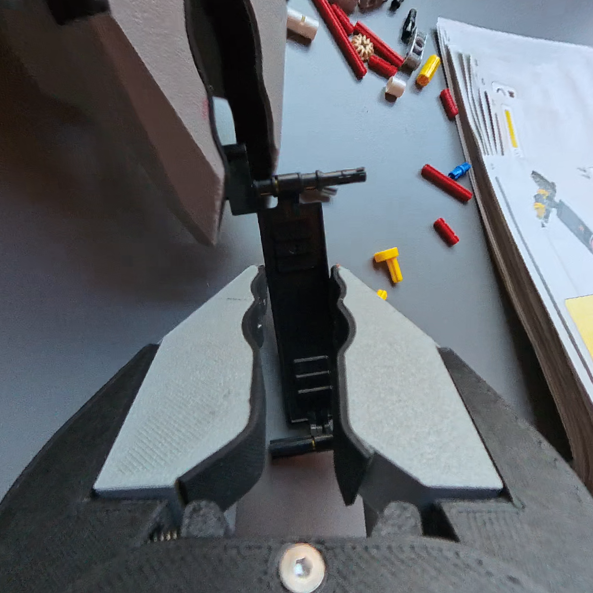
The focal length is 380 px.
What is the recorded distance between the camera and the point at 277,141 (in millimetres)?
131

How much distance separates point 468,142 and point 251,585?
228 mm

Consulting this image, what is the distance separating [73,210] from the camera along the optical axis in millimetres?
142

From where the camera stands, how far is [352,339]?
9.7cm

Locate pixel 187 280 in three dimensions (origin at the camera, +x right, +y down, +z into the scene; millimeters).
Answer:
(-42, -6, 151)

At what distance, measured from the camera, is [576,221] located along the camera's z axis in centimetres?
20.9

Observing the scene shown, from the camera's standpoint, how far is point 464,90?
21.3cm

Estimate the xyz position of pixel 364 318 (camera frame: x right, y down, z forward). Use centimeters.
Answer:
(1.9, 0.6, 10.4)

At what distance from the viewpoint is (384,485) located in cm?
6.7

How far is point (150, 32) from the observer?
8.5 centimetres

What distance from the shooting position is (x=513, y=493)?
62 millimetres

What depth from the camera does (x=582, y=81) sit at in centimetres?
25.8

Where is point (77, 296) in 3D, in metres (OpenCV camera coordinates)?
(-0.078, 0.001, 0.137)
